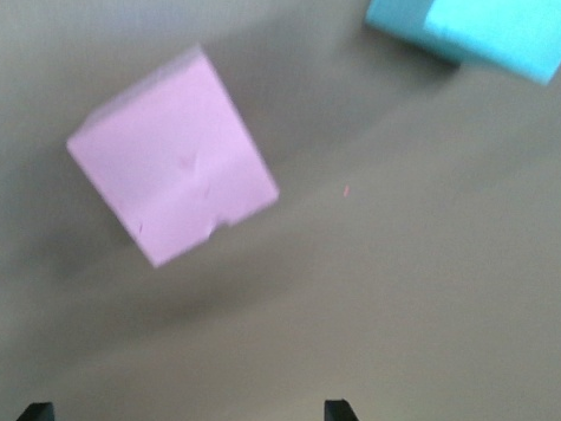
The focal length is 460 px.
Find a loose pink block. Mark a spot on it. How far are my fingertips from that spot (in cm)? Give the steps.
Where the fingertips would meet: pixel (191, 405), depth ≈ 16.4 cm
Loose pink block: pixel (173, 156), depth ≈ 17.0 cm
Forward = object depth − fingertip depth = 17.0 − 16.4 = 0.6 cm
Right of the fingertips ≈ -0.7 cm
Down from the fingertips ≈ -9.0 cm
Straight-line distance = √(forward² + right² + down²) = √(0.6² + (-0.7)² + (-9.0)²) = 9.0 cm
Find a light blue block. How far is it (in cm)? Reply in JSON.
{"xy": [483, 6], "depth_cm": 15.5}
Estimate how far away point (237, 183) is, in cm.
17.8
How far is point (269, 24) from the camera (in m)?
0.205
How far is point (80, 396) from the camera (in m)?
0.296
